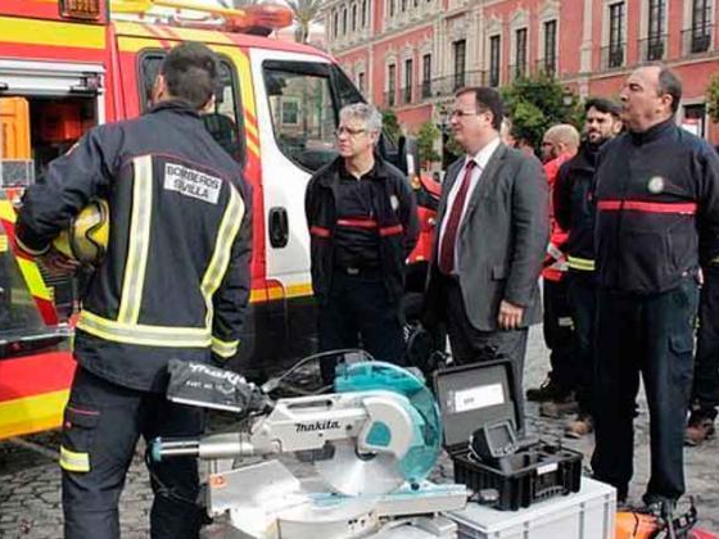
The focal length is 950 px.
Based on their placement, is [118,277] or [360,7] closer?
[118,277]

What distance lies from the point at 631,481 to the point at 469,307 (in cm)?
141

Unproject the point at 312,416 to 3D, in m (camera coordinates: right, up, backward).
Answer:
(-0.14, -0.43, -2.77)

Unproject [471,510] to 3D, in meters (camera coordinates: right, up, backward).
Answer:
(0.36, -0.77, -3.04)

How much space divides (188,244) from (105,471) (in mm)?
773

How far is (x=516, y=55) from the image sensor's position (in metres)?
43.1

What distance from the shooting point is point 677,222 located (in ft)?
13.4

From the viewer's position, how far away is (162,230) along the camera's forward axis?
2.94 meters

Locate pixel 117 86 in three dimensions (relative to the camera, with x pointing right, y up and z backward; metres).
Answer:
(-1.17, 0.89, -4.53)

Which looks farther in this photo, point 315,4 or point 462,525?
point 315,4

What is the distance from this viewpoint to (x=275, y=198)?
5299mm

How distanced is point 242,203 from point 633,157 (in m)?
1.87

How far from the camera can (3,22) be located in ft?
13.1

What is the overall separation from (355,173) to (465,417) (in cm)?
214

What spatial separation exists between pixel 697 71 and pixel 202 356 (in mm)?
32126

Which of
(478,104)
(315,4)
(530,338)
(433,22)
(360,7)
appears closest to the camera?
(478,104)

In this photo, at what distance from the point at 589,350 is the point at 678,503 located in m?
1.23

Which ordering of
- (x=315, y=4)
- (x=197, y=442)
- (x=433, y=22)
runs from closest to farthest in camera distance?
(x=197, y=442), (x=315, y=4), (x=433, y=22)

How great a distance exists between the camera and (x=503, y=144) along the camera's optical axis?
4367 millimetres

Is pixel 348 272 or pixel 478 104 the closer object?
pixel 478 104

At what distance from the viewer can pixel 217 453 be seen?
9.07 feet

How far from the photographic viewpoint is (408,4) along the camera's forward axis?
52.8 metres

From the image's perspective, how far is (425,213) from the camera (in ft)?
20.5
